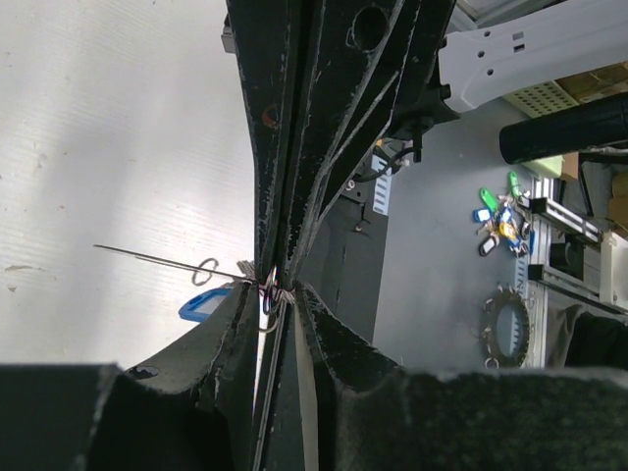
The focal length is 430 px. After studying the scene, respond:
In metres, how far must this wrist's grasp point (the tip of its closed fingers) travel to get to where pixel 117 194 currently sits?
0.266

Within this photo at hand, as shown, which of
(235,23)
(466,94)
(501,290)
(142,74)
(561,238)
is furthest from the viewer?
(561,238)

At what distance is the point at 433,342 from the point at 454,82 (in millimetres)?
354

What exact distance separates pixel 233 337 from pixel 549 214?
862 mm

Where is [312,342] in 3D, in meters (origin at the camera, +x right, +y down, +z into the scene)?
(-0.001, 0.023, 0.090)

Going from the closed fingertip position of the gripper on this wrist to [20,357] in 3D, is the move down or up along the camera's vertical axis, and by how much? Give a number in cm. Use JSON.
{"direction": "down", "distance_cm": 7.3}

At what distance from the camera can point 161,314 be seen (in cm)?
37.2

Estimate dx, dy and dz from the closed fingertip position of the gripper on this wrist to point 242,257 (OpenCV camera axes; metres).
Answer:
(-0.060, 0.003, 0.281)

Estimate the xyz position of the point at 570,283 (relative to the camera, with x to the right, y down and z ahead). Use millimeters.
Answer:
(491, 92, 853)

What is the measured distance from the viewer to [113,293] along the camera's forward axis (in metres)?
0.348

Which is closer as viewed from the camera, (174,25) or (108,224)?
(108,224)

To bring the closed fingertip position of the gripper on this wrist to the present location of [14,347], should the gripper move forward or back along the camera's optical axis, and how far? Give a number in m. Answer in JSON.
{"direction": "forward", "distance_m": 0.152}

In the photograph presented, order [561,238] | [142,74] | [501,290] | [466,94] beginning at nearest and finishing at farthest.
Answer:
[142,74] < [466,94] < [501,290] < [561,238]

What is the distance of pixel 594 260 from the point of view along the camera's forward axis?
0.959 metres

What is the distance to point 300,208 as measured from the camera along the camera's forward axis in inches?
4.86

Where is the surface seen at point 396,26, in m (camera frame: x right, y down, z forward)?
(0.025, -0.063, 0.132)

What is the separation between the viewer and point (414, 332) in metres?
0.589

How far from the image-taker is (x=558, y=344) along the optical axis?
99.3 centimetres

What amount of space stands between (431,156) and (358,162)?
519 mm

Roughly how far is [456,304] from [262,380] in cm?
34.5

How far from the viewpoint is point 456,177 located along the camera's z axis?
0.679m

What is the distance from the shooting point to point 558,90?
715 mm

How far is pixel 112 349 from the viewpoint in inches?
13.55

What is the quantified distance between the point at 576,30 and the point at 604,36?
0.067ft

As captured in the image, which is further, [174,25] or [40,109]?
[174,25]

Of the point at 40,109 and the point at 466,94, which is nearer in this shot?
the point at 40,109

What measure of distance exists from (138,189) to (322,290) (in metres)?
0.231
